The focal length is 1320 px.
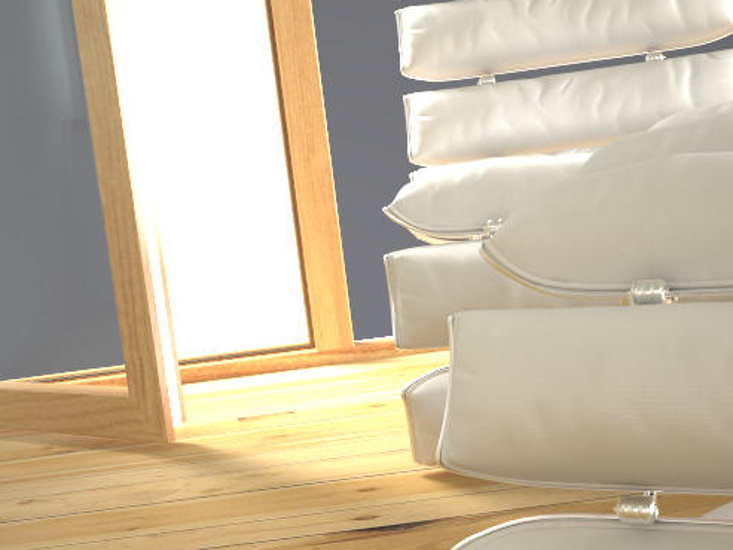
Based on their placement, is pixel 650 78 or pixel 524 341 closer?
pixel 524 341

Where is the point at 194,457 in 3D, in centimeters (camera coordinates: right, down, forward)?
(-27, 28, 202)

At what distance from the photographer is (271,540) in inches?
59.8

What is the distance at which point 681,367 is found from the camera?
0.87 m

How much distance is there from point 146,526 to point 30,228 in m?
0.79

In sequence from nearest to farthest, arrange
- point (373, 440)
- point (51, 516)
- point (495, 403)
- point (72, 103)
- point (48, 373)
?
point (495, 403) < point (51, 516) < point (373, 440) < point (72, 103) < point (48, 373)

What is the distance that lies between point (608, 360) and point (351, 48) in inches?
75.5

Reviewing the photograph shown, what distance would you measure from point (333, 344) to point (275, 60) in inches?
23.7

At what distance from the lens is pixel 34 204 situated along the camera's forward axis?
2.23m

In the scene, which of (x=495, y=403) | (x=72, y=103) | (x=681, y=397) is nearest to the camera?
(x=681, y=397)

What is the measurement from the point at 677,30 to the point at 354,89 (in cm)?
74

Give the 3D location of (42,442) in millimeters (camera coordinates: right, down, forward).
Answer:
(-571, 294, 2284)

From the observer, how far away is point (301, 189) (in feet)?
8.94

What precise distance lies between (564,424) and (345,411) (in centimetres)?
135

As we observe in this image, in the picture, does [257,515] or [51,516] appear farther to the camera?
[51,516]

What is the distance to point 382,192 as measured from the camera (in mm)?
2758

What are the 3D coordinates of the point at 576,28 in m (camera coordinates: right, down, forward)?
(0.35, -0.41, 2.23)

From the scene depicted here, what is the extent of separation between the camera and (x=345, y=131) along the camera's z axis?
274cm

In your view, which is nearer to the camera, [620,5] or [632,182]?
[632,182]

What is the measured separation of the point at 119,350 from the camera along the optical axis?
2.14 meters

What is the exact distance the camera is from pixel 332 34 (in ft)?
8.94

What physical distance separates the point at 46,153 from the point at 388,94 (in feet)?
2.69

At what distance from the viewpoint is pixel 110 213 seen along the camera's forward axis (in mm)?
2077
